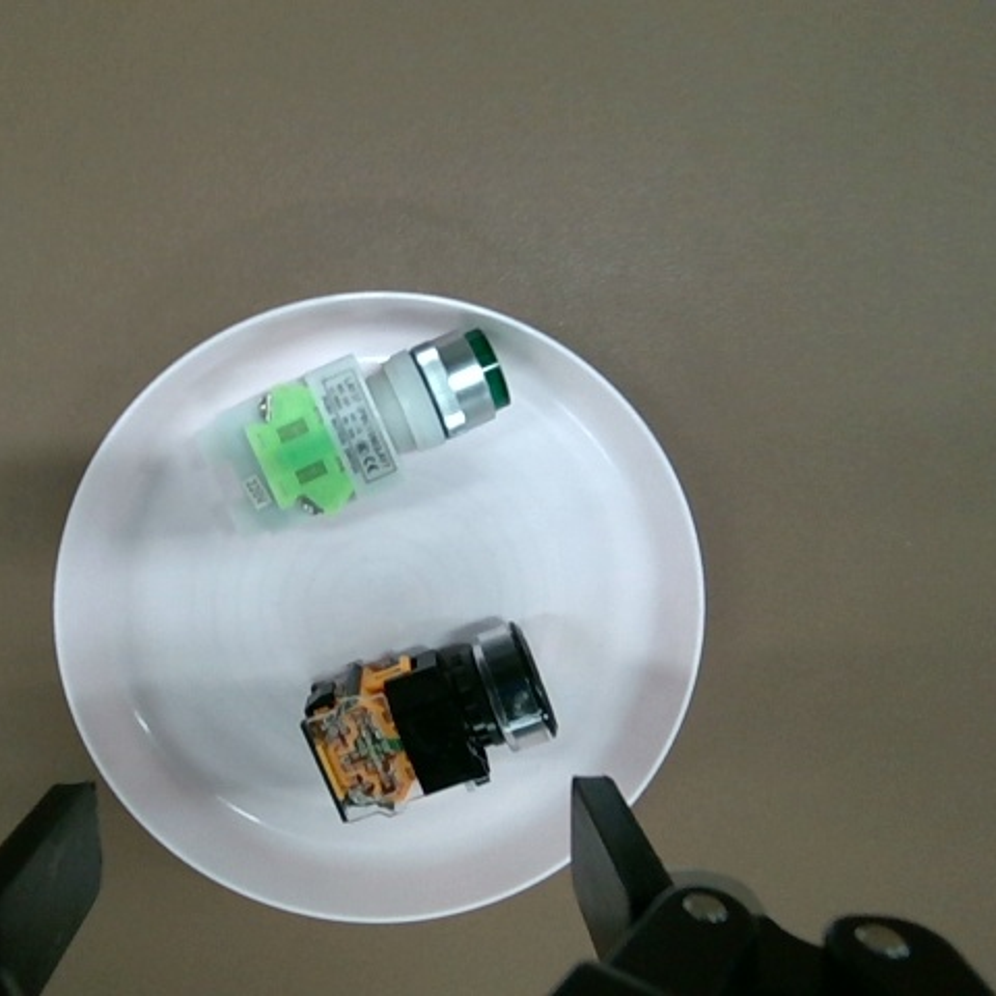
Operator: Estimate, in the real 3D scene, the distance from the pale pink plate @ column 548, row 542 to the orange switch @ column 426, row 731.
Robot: 67 millimeters
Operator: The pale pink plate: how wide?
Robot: 185 millimeters
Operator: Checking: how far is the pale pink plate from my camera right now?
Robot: 241 millimeters
